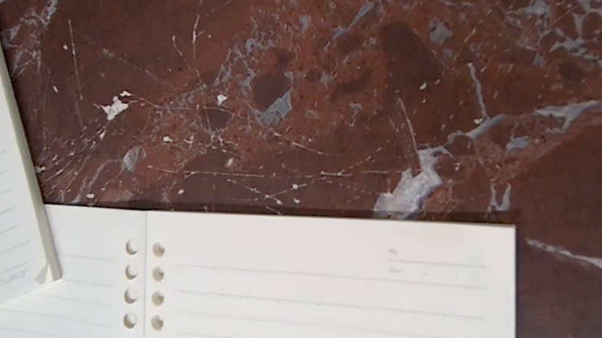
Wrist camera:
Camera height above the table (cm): 20.1
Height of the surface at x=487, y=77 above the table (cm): 0.0
